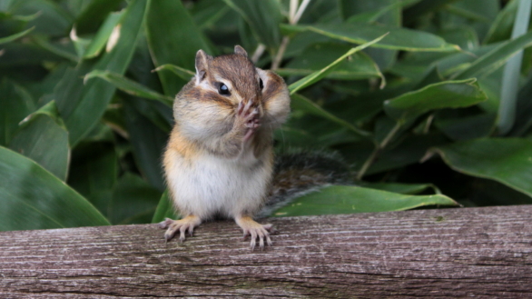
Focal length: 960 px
the chipmunk at column 223, row 144 real width:
0.054 m.
the broad green leaf at column 523, row 17 distance from the chipmunk at column 223, row 144:
0.224 m.
